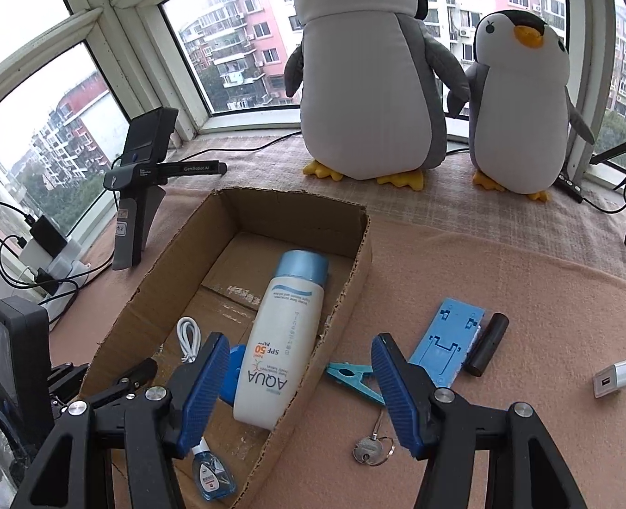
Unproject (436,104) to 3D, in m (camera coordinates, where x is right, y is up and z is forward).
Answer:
(0.133, 0.160, 0.254)

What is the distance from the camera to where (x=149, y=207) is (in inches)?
13.50

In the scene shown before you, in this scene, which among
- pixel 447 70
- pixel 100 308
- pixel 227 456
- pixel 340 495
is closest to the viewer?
pixel 340 495

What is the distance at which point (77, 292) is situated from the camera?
329 millimetres

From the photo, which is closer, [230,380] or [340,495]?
[340,495]

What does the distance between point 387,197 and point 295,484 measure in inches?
11.53

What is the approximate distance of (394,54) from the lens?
21.4 cm

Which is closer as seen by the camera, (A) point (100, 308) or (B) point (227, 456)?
(B) point (227, 456)

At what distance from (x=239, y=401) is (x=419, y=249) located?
20.3 centimetres

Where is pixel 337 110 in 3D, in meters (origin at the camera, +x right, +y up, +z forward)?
(0.027, 0.151, 0.273)

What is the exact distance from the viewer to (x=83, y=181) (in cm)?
40.9

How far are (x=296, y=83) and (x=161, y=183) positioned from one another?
22.5cm

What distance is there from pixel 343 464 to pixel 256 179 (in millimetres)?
352

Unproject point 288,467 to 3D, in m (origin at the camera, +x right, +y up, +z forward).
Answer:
(-0.016, -0.156, 0.167)

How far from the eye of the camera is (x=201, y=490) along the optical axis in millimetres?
141

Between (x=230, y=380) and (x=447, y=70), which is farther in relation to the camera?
(x=447, y=70)

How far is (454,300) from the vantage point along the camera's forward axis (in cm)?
21.0

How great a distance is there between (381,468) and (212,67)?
628mm

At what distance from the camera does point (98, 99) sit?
0.380m

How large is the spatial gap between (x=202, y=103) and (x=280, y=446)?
0.599 m

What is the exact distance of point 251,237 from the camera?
0.305 metres

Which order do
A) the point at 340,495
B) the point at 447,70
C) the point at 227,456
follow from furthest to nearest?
the point at 447,70
the point at 227,456
the point at 340,495

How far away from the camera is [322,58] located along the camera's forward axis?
0.241 m
